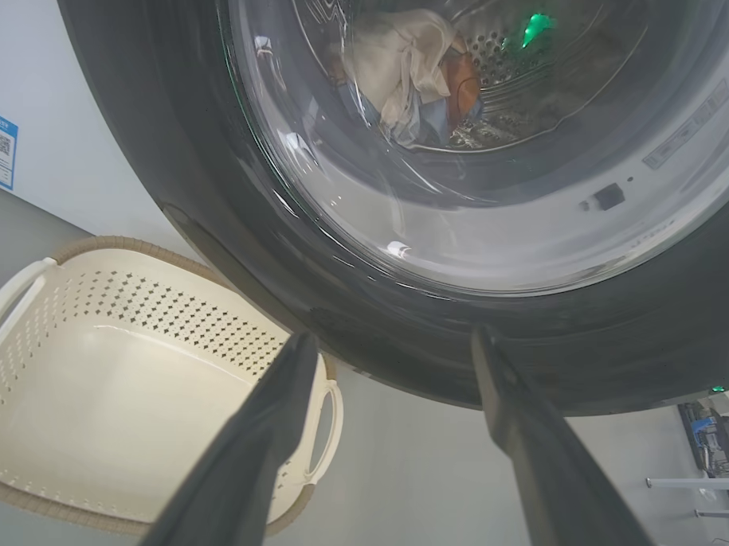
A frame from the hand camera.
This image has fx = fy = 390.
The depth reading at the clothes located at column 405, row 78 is 35.3 centimetres.
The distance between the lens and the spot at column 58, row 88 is 30.5 centimetres.
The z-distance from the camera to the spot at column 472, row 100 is 37.8 centimetres.
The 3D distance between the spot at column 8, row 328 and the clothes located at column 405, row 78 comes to 37.6 centimetres.
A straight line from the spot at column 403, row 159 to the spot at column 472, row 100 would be 10.0 centimetres long.
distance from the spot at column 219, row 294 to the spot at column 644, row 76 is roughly 43.4 centimetres
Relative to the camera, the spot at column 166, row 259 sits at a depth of 38.2 centimetres.
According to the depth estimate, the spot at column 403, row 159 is 36.2 centimetres from the camera.
